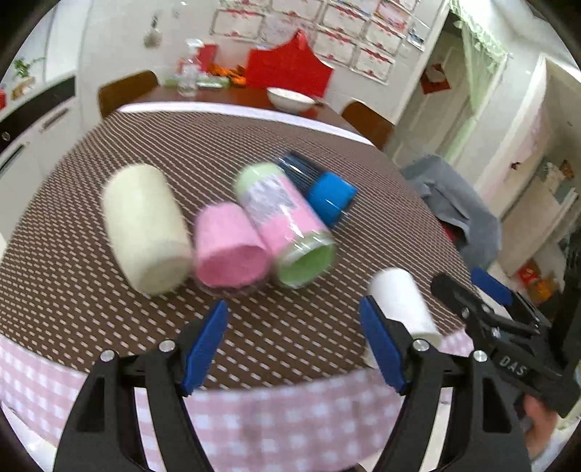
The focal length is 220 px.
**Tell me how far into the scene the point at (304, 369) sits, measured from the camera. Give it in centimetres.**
It's roughly 17.2 centimetres from the lens.

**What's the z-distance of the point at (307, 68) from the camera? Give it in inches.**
Estimated at 32.6 inches.

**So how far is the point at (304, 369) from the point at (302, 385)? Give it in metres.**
I get 0.015 metres.

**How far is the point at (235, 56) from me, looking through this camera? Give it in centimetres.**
Depth: 84.8 centimetres.

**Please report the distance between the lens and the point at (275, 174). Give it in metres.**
Approximately 0.238 metres.

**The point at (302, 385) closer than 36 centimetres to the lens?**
yes

